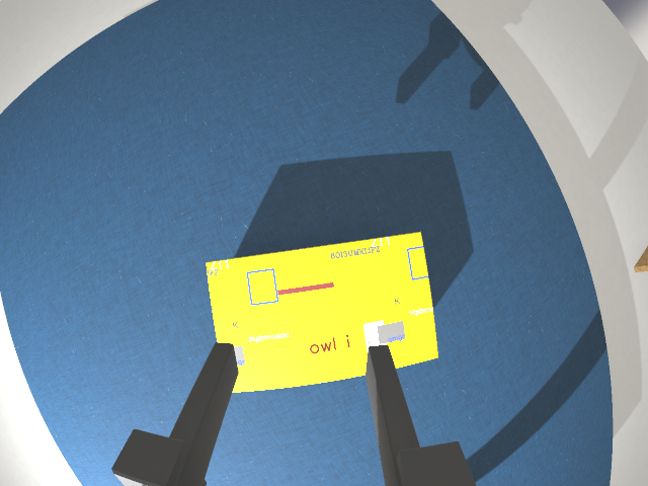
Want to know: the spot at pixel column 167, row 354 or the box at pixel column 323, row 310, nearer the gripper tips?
the box at pixel column 323, row 310

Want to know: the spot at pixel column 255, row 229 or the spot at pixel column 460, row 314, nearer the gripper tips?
the spot at pixel column 255, row 229

